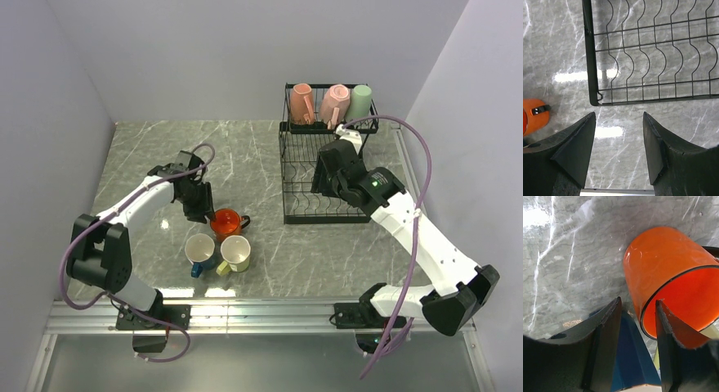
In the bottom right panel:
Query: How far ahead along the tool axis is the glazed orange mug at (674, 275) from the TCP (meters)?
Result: 0.005 m
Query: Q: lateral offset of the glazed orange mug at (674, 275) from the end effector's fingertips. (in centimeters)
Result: 2.6 cm to the right
